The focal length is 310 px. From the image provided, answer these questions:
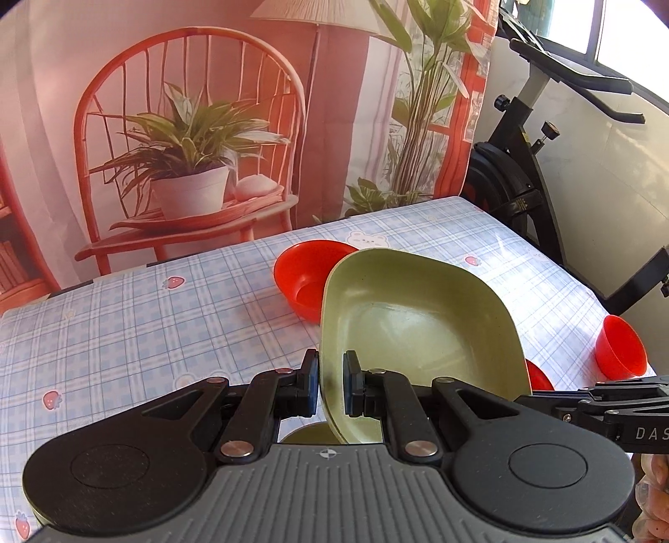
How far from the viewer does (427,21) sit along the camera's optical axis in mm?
451

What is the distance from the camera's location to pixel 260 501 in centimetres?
4.4

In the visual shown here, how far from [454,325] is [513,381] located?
0.06 meters

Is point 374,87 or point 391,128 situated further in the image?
point 391,128

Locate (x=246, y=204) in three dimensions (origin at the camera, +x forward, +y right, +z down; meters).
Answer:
(0.573, -0.157, -0.150)

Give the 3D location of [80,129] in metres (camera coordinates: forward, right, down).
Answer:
(0.314, -0.372, -0.230)

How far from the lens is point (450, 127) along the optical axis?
26.57 inches

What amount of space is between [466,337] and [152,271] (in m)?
0.40

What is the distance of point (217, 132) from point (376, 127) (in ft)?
1.09

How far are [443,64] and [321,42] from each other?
0.31 metres

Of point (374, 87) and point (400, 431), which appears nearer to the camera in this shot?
point (400, 431)

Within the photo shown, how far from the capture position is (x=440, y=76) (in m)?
0.56

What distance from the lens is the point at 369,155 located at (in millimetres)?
644

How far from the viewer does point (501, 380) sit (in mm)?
176

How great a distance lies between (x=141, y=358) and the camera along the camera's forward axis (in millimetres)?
288

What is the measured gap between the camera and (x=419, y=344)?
0.620ft

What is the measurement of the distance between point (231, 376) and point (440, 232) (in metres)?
0.42

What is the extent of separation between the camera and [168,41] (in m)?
0.30

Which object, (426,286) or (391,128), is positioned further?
(391,128)

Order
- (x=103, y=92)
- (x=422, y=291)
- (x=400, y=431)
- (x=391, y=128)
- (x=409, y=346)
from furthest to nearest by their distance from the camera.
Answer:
(x=391, y=128)
(x=103, y=92)
(x=422, y=291)
(x=409, y=346)
(x=400, y=431)

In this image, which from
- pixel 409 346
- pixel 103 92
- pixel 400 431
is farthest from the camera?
pixel 103 92

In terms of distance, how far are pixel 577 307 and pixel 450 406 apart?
526mm

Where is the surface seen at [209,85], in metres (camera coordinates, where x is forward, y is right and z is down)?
(0.386, -0.183, -0.304)
